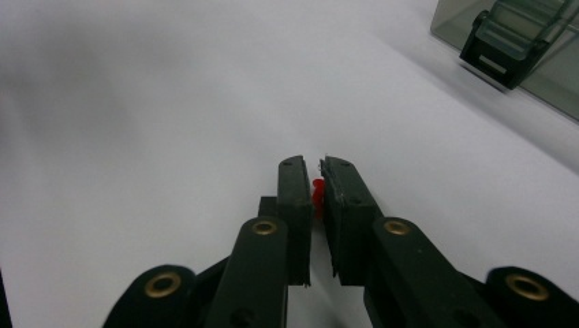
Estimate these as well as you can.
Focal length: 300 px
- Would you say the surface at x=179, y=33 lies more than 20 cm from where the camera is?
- no
